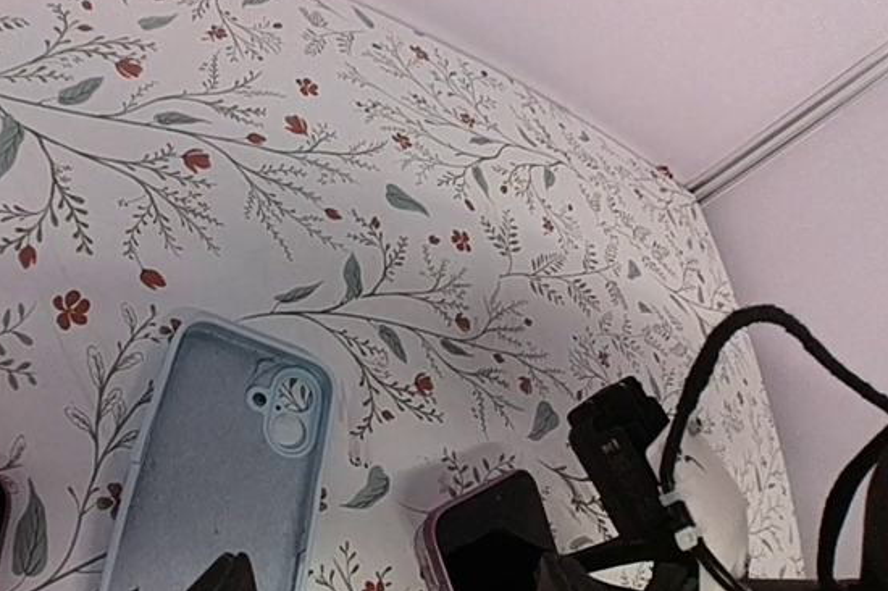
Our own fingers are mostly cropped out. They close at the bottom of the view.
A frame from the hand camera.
- So if I just push forward from here, do I pass within 5 centimeters of the phone @ (483, 543)?
(a) Yes (b) No
- (b)
- fingertips to the phone @ (483, 543), forward component along the gripper's pointing direction only?
(a) 6.6 centimeters (b) 9.6 centimeters (c) 4.5 centimeters (d) 14.0 centimeters
- (b)
